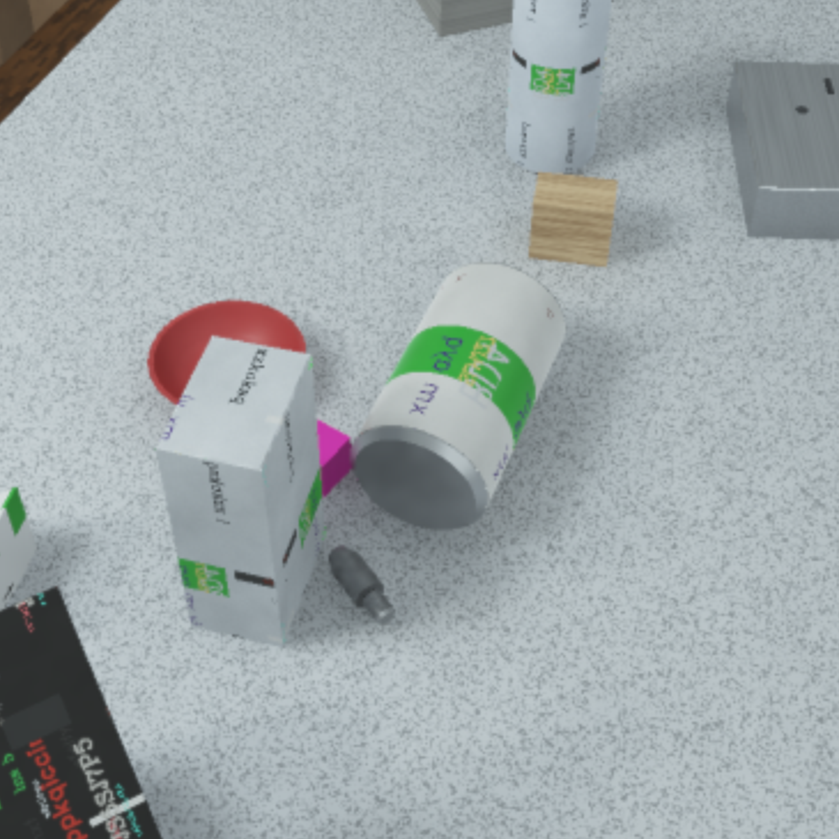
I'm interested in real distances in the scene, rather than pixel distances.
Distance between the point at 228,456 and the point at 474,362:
15.1 centimetres
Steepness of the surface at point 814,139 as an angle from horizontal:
0 degrees
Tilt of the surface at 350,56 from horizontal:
0 degrees
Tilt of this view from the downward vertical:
41 degrees
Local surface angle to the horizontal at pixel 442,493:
90 degrees
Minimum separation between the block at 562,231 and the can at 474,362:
7.5 centimetres
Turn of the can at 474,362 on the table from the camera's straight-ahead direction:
21 degrees
